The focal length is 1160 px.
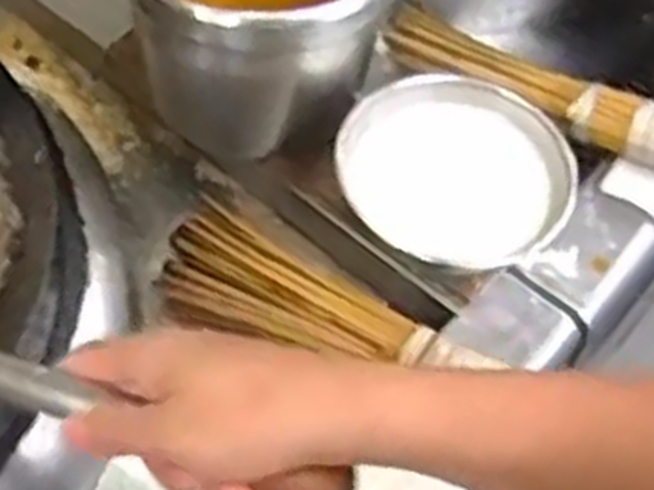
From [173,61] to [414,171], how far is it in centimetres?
19.2

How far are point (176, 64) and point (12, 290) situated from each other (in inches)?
8.28

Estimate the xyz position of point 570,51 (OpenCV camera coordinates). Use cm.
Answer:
(22.4, -18.0, 108.8)

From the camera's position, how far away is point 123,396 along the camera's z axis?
0.53 meters

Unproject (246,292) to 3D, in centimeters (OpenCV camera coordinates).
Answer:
(-5.8, 3.4, 83.1)

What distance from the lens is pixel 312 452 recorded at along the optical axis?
0.49 meters

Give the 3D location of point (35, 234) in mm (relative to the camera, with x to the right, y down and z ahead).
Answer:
(-194, -7, 764)

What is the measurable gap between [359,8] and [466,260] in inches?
7.42

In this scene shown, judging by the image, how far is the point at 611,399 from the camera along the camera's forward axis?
17.99 inches

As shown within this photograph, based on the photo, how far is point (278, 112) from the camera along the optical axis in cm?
86.9

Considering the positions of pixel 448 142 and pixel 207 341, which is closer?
pixel 207 341

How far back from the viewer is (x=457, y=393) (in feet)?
1.54

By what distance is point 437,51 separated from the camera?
0.97 metres

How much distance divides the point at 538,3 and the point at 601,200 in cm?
23.5

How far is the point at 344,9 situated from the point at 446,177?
145 mm

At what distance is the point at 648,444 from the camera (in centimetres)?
45.0

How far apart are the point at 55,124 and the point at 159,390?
43.8 centimetres

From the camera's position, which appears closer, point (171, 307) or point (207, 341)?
point (207, 341)

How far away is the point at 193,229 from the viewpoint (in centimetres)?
85.9

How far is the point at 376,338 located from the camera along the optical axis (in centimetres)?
80.8
